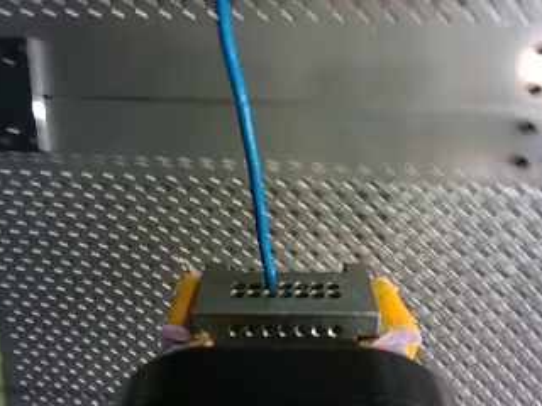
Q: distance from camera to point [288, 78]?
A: 42.5 cm.
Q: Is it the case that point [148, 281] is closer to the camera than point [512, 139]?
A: No.
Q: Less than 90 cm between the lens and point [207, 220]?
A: Yes.
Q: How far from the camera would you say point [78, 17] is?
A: 43.2 cm.
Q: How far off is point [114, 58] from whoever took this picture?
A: 43.8 cm.
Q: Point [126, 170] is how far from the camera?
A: 46.8 cm.
